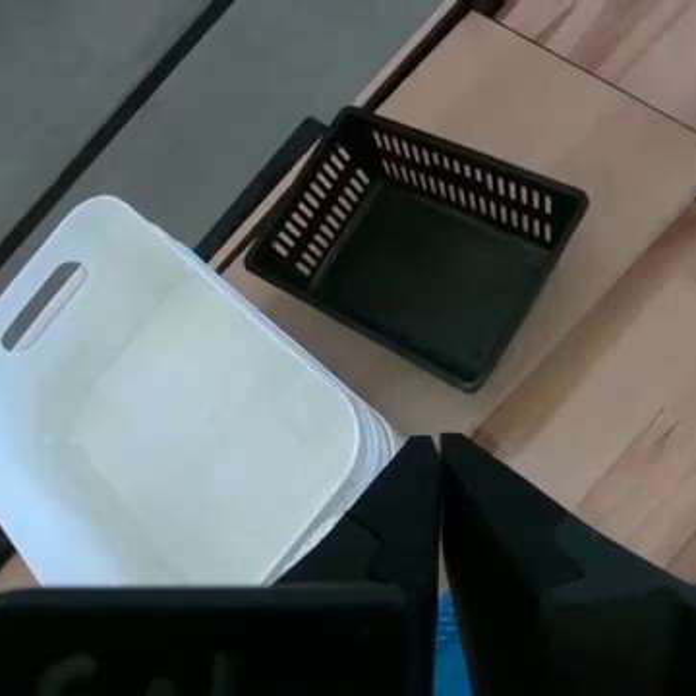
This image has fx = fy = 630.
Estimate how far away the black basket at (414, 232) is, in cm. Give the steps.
True size ≈ 15.3 cm
Edges: (305, 169), (534, 297)
Apparent size = √((534 − 305)² + (297 − 169)²) = 262 px
Depth = focal length × true size ÷ apparent size = 630 × 15.3 ÷ 262 = 36.8 cm
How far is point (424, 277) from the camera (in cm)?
38.1
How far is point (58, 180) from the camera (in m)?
1.851
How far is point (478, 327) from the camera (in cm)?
36.0
